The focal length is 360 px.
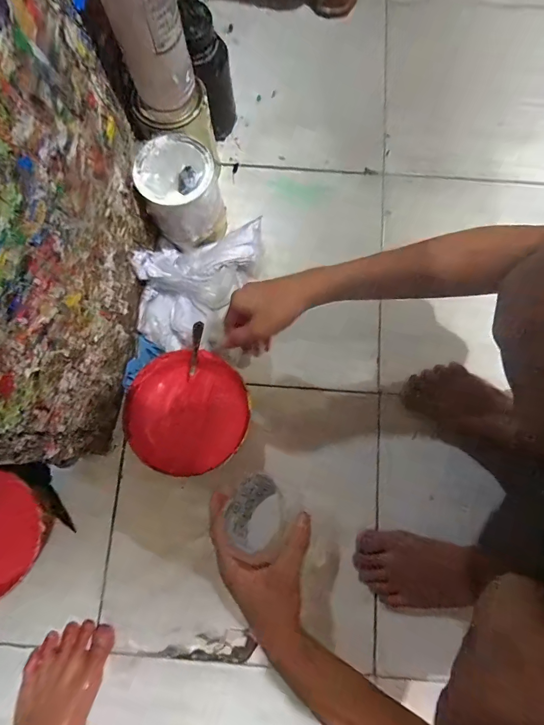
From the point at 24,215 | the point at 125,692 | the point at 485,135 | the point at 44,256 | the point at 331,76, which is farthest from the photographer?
the point at 331,76

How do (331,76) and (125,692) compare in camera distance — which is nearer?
(125,692)

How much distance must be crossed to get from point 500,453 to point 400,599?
0.253m

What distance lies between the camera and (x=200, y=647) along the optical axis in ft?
1.673

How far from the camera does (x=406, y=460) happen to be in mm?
553

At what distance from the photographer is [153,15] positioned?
0.390m

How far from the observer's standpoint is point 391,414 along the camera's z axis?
0.565 m

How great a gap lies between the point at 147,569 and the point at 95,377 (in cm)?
28.9

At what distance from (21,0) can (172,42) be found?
20.5cm

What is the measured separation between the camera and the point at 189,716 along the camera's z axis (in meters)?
0.492

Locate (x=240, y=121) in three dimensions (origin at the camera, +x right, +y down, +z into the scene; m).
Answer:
(-0.060, -0.451, 0.665)

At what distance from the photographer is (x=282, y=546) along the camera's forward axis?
35.2 cm

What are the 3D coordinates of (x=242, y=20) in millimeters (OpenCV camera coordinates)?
(-62, -729, 756)

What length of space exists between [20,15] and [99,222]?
179 millimetres

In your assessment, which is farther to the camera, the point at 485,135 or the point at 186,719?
the point at 485,135

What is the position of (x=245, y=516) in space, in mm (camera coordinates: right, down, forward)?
(-30, 173, 399)

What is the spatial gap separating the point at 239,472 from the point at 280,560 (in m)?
0.215

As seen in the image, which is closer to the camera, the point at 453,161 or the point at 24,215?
the point at 24,215

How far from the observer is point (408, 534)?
528 mm

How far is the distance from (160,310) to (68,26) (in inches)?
13.02

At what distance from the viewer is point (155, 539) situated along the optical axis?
0.522 meters

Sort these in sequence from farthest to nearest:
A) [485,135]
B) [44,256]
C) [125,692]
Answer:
[485,135]
[125,692]
[44,256]

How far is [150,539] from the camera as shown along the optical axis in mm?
521
